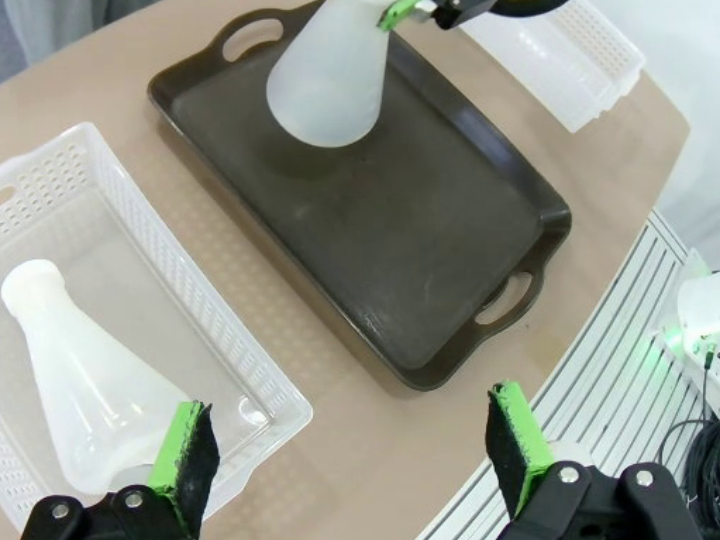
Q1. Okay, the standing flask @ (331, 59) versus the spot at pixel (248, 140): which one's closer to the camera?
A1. the standing flask @ (331, 59)

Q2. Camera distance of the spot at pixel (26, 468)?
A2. 0.316 metres

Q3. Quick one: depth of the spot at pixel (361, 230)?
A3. 0.474 metres

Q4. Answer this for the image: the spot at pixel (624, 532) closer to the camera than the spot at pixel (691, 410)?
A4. yes

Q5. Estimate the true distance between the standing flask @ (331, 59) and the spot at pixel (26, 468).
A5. 0.401 metres

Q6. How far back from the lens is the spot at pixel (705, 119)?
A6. 1.217 metres

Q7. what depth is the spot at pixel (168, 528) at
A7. 0.085 metres

